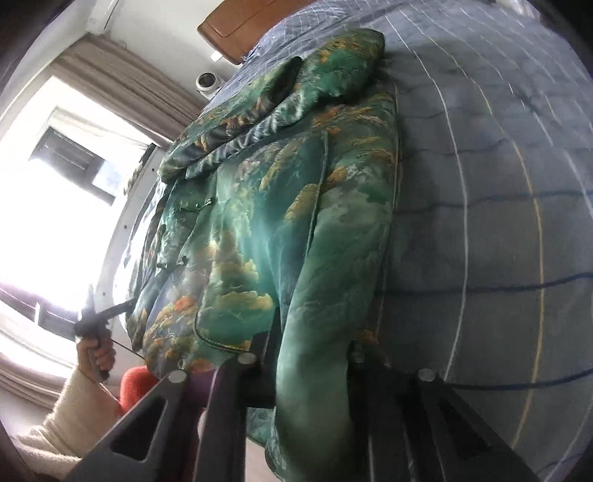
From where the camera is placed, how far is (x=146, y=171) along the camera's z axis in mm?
1665

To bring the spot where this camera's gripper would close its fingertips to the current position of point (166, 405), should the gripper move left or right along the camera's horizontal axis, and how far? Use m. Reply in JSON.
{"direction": "left", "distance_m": 0.043}

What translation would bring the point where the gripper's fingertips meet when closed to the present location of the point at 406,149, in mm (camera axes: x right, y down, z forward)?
(81, -118, 19)

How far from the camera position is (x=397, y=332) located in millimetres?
107

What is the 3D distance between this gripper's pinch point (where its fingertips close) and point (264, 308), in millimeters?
30

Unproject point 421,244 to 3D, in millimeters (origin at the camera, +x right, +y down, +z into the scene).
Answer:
(69, -6, 116)

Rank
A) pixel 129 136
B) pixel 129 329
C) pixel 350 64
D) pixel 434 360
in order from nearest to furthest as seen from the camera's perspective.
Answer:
pixel 434 360 < pixel 350 64 < pixel 129 329 < pixel 129 136

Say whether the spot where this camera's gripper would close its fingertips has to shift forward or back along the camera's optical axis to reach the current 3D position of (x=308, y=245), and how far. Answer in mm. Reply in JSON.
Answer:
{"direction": "back", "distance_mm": 24}

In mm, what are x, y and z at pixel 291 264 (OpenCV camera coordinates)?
(-3, 4, 106)

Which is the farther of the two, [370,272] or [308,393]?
[370,272]

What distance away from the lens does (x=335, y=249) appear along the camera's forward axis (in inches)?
3.76

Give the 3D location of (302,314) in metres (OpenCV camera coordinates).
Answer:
(0.001, 0.022, 0.085)

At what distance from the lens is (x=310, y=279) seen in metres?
0.092

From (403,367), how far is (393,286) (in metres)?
0.045

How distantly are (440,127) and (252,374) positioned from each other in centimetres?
20.5

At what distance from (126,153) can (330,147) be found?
283.0 centimetres

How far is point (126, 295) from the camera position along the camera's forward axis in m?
0.445

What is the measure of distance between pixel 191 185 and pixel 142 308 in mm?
213

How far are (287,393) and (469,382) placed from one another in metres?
0.084

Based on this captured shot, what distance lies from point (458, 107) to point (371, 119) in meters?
0.098

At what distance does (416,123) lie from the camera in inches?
5.95

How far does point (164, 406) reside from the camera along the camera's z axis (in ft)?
0.167

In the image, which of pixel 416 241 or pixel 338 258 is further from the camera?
pixel 416 241

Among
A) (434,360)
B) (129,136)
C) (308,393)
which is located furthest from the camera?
(129,136)

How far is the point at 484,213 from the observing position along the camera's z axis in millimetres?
95

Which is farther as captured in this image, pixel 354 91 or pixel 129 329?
pixel 129 329

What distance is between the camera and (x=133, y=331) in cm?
25.9
